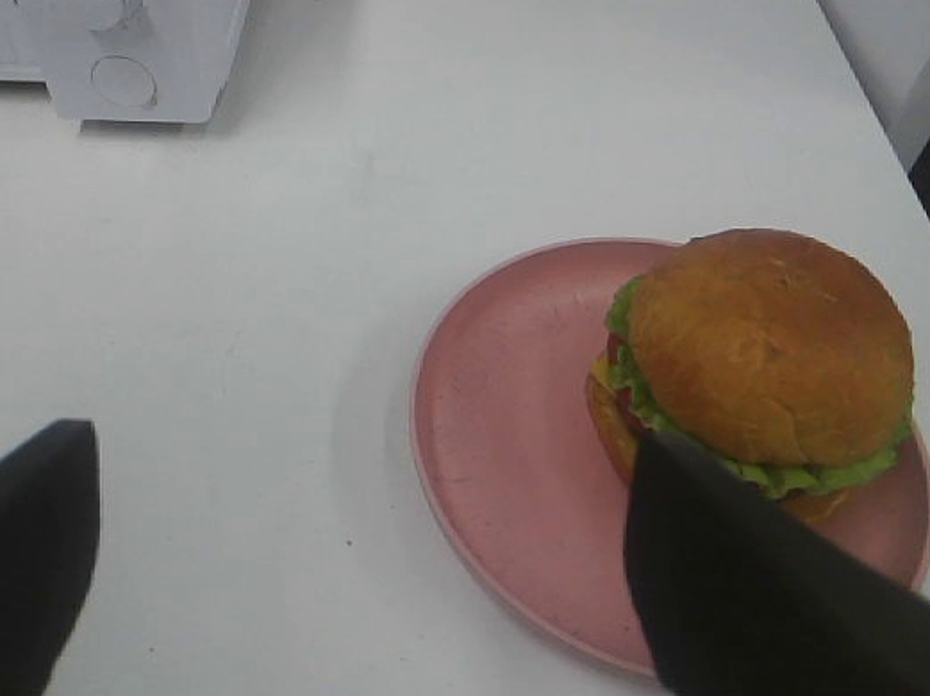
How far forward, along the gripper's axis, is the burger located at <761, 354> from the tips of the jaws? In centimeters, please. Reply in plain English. The axial distance from the jaws to the burger located at <761, 354> is 16.5 centimeters.
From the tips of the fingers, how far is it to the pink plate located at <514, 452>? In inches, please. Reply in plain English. The pink plate located at <514, 452> lies roughly 10.8 inches from the fingertips.
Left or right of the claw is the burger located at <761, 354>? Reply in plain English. With respect to the fingers, the burger located at <761, 354> is located on the right.
